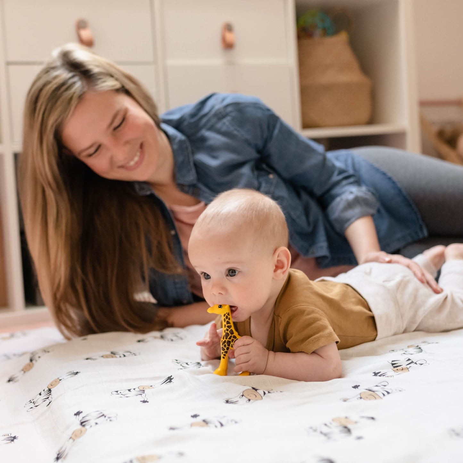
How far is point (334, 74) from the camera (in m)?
2.137
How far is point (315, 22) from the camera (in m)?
2.174
